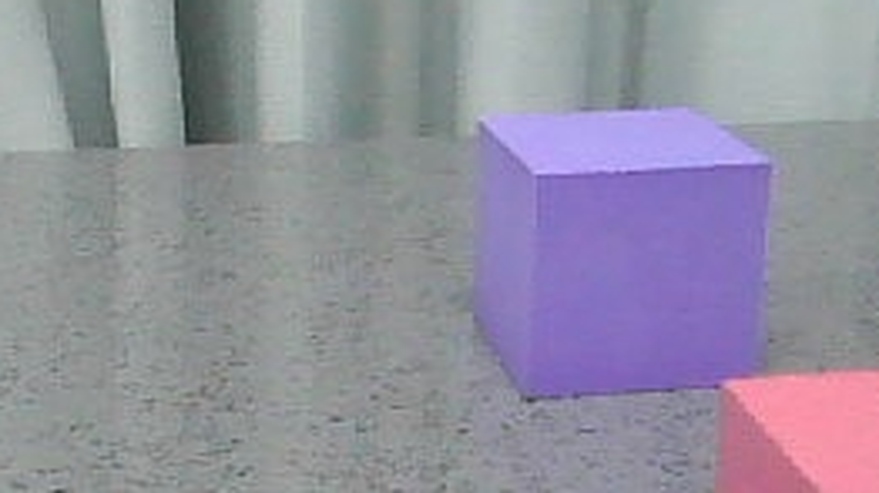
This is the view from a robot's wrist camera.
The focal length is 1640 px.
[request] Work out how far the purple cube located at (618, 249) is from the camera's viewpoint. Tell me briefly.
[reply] The camera sees the purple cube located at (618, 249) at a depth of 40.4 centimetres.
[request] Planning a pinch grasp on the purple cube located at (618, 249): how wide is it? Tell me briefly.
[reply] The breadth of the purple cube located at (618, 249) is about 7.7 centimetres.
